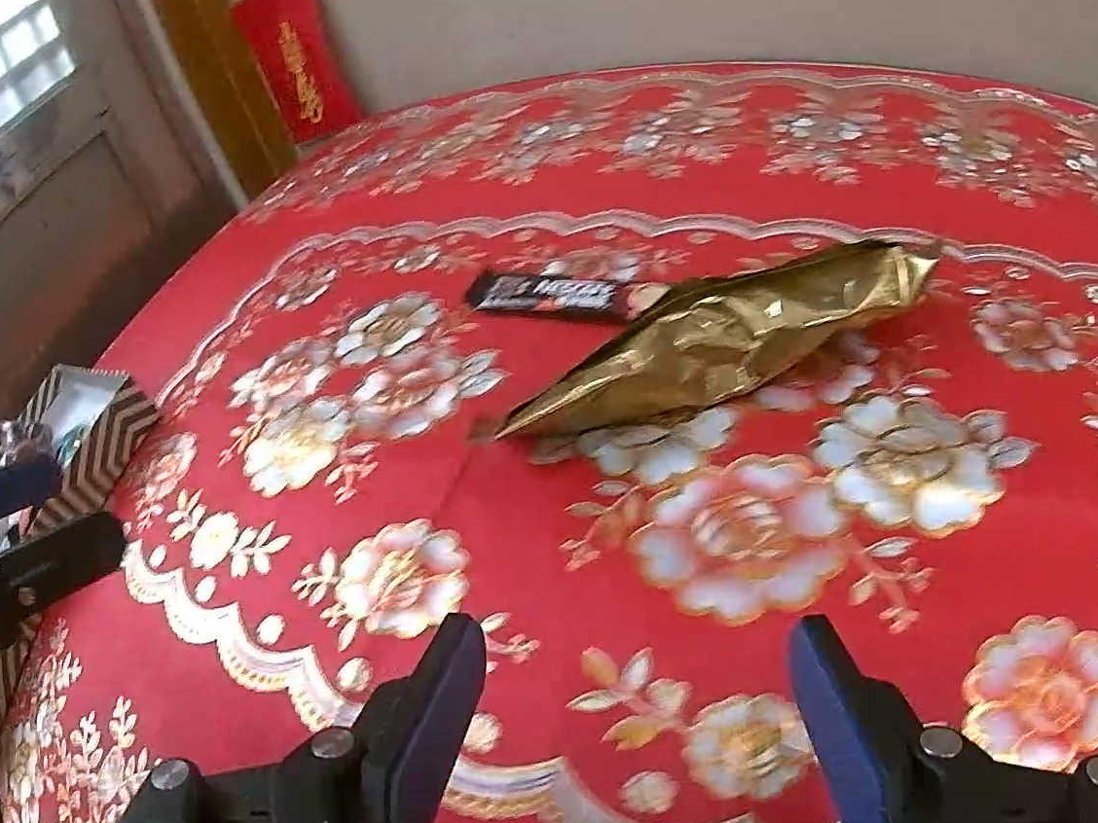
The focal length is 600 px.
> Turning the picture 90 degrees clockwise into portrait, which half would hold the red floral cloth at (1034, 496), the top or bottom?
bottom
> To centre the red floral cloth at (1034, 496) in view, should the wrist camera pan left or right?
right
